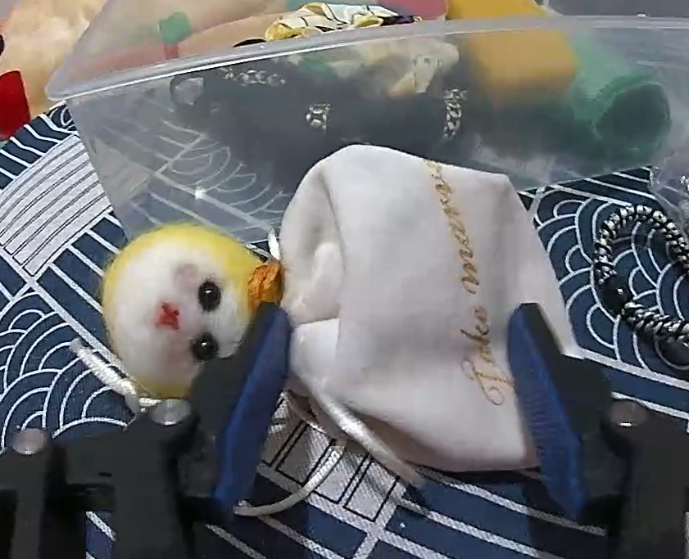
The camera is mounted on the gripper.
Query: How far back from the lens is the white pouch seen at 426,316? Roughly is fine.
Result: approximately 4 inches
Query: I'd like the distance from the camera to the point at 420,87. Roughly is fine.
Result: approximately 5 inches
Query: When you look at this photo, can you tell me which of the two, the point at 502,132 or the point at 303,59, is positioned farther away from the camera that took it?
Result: the point at 502,132
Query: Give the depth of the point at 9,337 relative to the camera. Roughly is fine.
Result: approximately 6 inches
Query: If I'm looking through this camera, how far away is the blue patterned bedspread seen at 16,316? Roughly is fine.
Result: approximately 6 inches
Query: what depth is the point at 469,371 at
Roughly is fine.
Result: approximately 4 inches
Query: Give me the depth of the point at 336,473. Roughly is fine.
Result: approximately 5 inches
